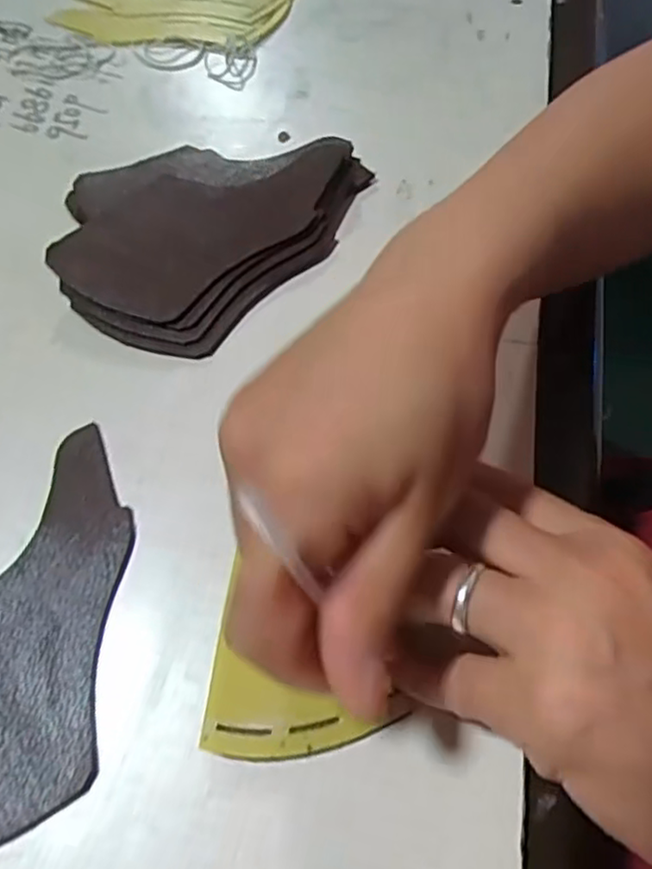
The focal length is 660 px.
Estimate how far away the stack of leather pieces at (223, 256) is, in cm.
33.8
